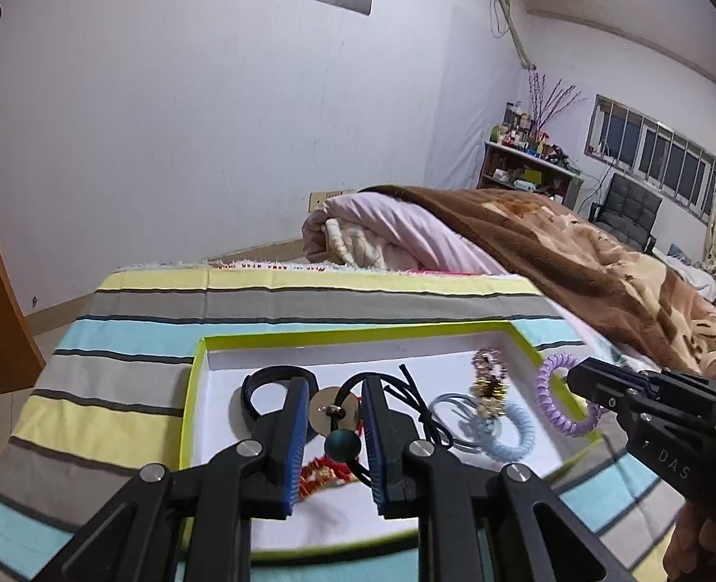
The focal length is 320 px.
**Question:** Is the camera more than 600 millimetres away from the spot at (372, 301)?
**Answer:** nope

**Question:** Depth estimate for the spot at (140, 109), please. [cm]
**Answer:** about 72.6 centimetres

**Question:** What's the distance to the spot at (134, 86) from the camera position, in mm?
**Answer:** about 670 millimetres

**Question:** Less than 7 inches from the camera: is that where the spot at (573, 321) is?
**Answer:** nope

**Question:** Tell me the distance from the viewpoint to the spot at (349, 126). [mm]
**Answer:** about 1297 millimetres

